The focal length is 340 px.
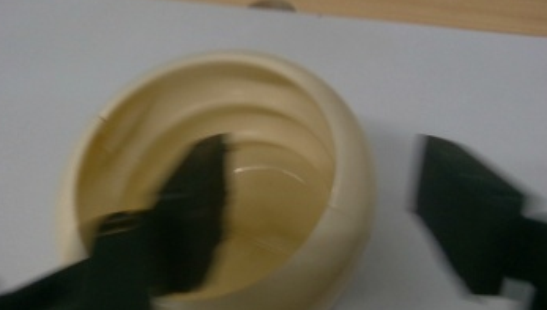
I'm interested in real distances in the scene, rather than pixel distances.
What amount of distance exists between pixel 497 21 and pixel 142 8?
296mm

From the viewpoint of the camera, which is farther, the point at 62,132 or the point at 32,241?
the point at 62,132

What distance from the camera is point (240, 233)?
0.19 meters

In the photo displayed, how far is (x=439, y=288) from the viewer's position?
6.66 inches

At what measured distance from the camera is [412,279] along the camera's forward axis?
0.567 feet

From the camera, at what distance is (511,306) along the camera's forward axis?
0.16 meters

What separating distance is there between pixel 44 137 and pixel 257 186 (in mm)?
157

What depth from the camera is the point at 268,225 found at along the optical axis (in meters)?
0.18

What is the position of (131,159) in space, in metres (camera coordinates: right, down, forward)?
(-0.063, 0.002, 0.157)

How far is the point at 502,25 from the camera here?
264 millimetres

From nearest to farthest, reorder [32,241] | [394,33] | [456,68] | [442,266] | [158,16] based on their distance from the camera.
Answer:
1. [442,266]
2. [32,241]
3. [456,68]
4. [394,33]
5. [158,16]

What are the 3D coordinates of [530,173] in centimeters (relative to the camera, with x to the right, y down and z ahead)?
(14.7, 1.1, 19.0)

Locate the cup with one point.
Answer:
(191,77)

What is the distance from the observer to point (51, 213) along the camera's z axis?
21.2 centimetres

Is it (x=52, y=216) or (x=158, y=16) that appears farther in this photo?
(x=158, y=16)

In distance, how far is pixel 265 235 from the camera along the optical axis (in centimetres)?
18.3

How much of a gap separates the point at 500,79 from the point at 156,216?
240 millimetres

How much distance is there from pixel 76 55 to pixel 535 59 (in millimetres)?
339
